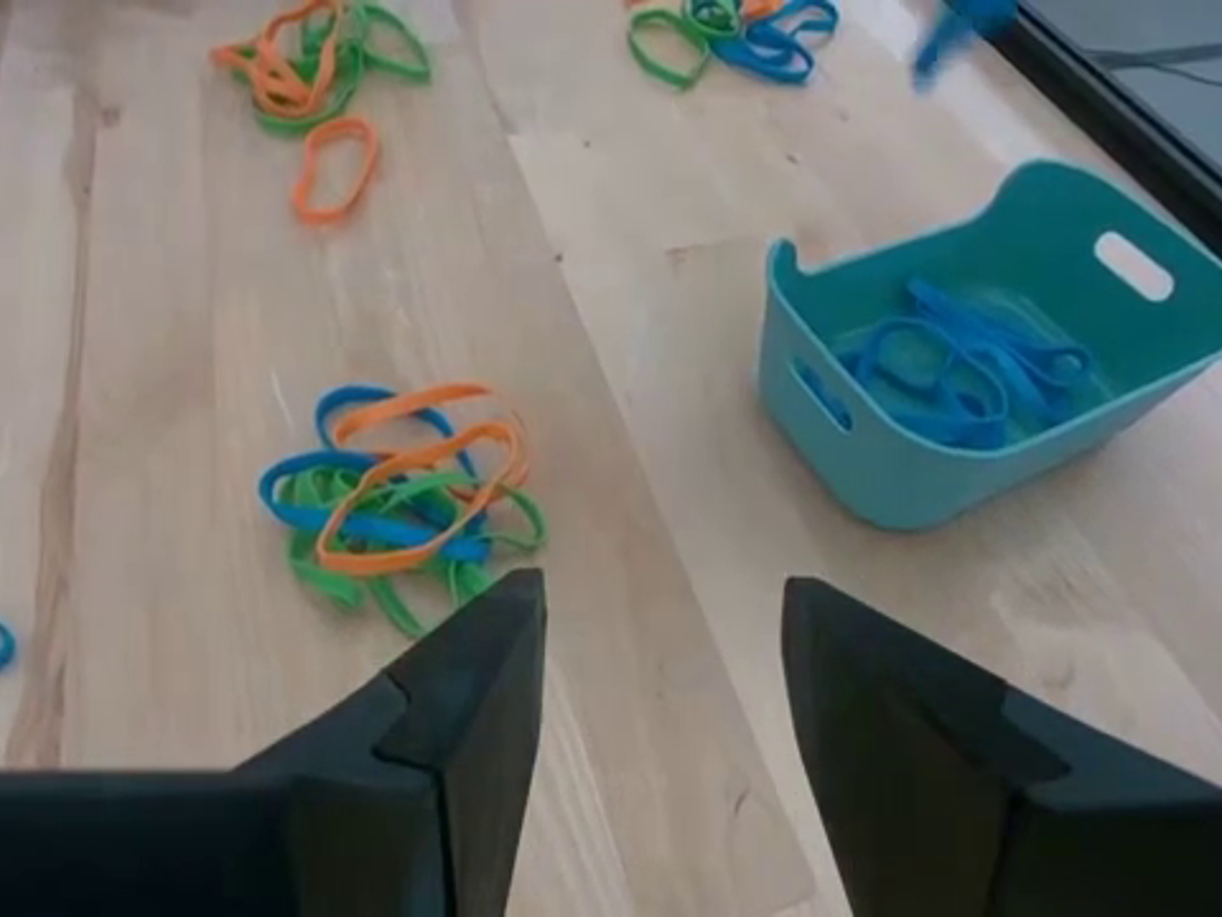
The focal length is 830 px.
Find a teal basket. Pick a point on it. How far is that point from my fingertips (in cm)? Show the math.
Where the fingertips would meet: at (674, 604), depth ≈ 10.9 cm
Teal basket: at (1024, 258), depth ≈ 33.3 cm
Ahead = object depth - fingertip depth = 33.3 - 10.9 = 22.4 cm
Right of the fingertips ≈ 16.4 cm
Down from the fingertips ≈ -10.2 cm
Straight-line distance = sqrt(ahead^2 + right^2 + down^2) = sqrt(22.4^2 + 16.4^2 + (-10.2)^2) = 29.6 cm
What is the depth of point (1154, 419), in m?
0.320
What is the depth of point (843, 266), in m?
0.304
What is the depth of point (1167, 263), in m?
0.296
